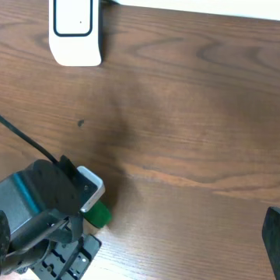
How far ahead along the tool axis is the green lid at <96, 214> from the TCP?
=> Something like 22.4 centimeters.
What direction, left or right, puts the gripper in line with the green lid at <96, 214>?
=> Easy: left.
